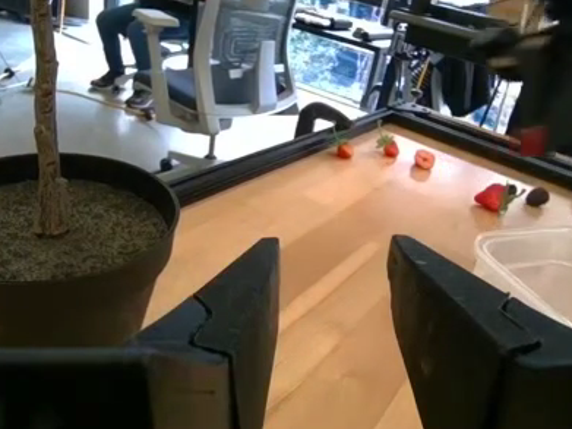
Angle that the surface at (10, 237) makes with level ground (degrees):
0°
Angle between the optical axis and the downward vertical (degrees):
59°
